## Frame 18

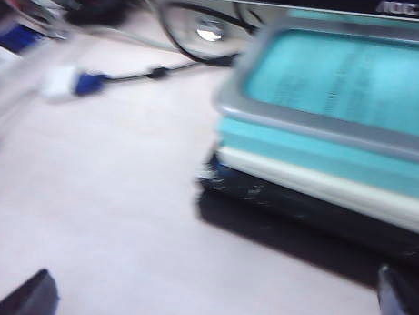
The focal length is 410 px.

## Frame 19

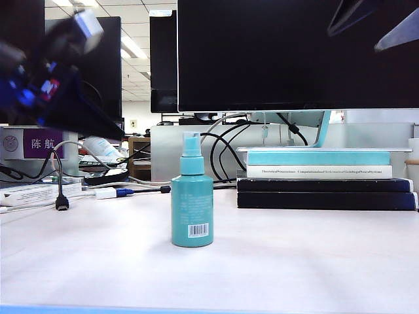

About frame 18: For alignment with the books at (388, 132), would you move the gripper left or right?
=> Right!
